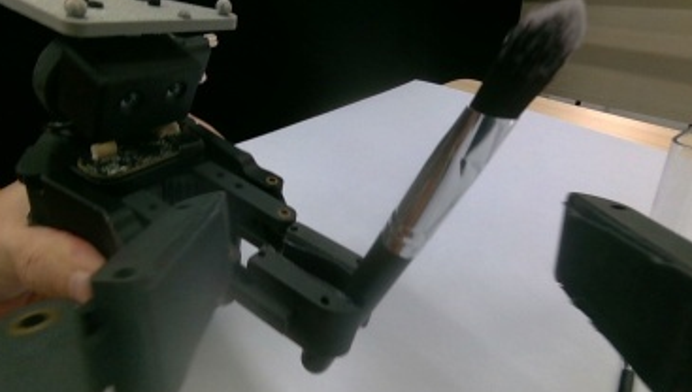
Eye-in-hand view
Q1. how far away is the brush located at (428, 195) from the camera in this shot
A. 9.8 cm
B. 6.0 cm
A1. A

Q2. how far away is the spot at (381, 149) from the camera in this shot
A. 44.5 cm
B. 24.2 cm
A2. A

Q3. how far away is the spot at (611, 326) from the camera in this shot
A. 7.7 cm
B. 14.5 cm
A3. A

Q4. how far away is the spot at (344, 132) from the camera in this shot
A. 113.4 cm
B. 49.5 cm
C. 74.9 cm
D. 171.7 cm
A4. B

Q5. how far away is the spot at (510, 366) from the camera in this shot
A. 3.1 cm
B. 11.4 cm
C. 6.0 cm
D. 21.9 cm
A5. D

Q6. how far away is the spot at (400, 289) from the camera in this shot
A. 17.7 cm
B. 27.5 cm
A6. B

